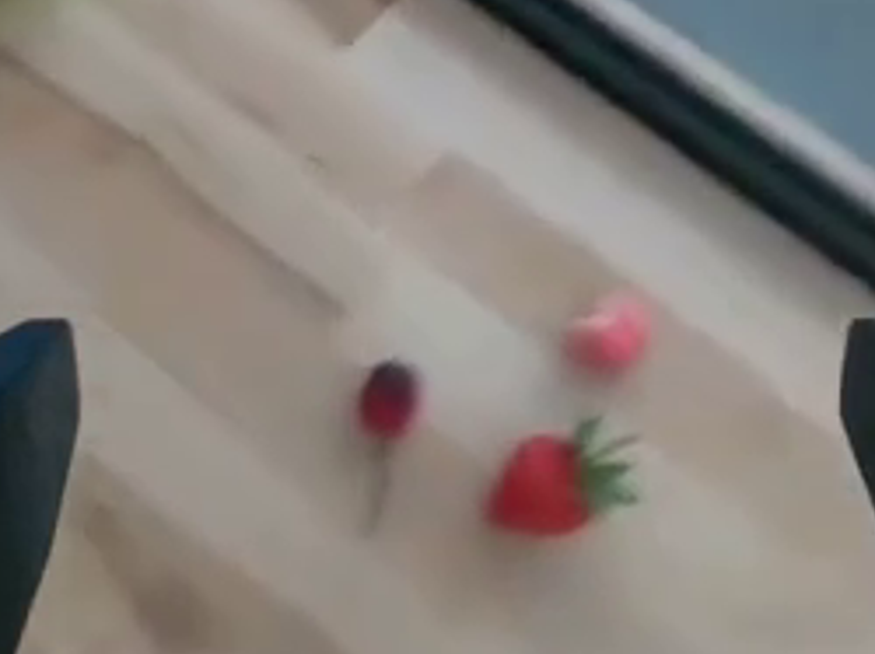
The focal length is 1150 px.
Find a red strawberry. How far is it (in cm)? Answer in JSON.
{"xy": [558, 487], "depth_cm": 35.6}
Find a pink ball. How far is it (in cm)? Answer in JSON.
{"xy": [607, 340], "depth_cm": 38.2}
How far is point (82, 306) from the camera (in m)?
0.397
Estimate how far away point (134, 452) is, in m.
0.378
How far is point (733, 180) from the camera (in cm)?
42.3
